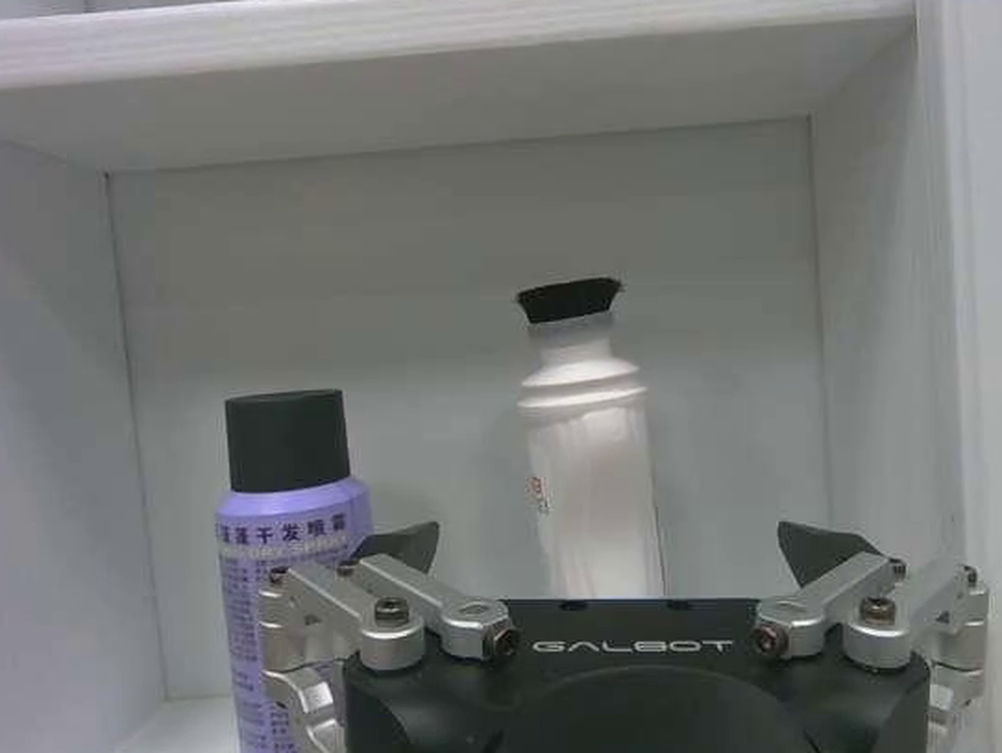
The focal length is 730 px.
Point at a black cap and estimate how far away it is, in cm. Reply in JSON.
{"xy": [287, 437], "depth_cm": 20.8}
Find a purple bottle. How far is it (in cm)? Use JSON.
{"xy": [296, 507], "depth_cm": 20.5}
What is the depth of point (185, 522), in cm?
28.3
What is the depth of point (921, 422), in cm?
19.1
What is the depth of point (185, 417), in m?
0.28
